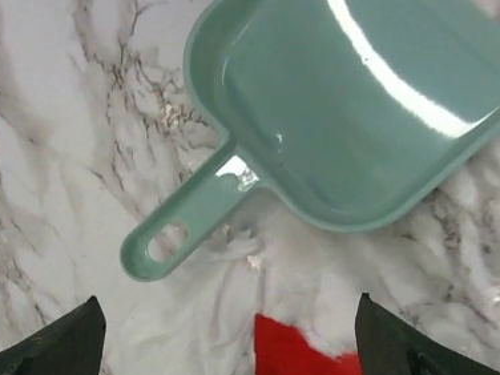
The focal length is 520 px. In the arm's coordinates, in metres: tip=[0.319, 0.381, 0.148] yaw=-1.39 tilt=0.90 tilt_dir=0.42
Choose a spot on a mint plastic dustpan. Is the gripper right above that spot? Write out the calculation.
Mint plastic dustpan: pixel (350, 79)
Where the gripper would land: (311, 282)
Error right in the picture ≈ 0.022 m
Error up in the picture ≈ 0.103 m
Picture right, in the arm's axes = (cos(yaw), sin(yaw)) = (cos(-1.39), sin(-1.39)) = (0.180, -0.984)
Picture up, in the arm's axes = (-sin(yaw), cos(yaw)) = (0.984, 0.180)
Move = error right × picture right + error up × picture up = 0.022 × (0.180, -0.984) + 0.103 × (0.984, 0.180) = (0.105, -0.003) m
Goal = tip + move = (0.319, 0.381) + (0.105, -0.003) = (0.424, 0.378) m
Distance to move = √(0.105² + (-0.003)²) = 0.105 m
Lined up (within 0.02 m)? 0.105 ≥ 0.02, so no
